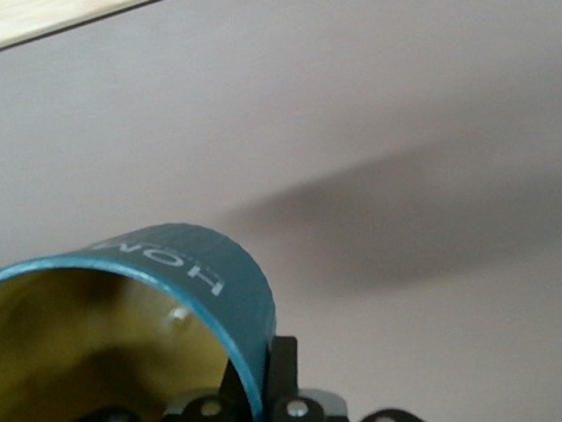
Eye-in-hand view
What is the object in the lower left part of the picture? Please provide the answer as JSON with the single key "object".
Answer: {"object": "cup"}
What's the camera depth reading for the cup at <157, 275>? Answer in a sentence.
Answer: In this image, the depth of the cup at <157, 275> is roughly 12.1 cm.
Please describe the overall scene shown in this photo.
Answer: A blue cup with a yellowish interior and pale lettering on its outside appears at the lower left, beside the black parts of a gripper. Behind it is a plain, greyish surface with a soft, dark shadow across the right side. A strip of light, wood-coloured material is visible in the upper left corner.
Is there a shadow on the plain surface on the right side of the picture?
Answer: Yes, a soft, dark shadow is visible on the surface there.
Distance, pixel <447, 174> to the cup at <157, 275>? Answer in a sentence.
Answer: The actual distance between pixel <447, 174> and the cup at <157, 275> is close to 24.6 cm.
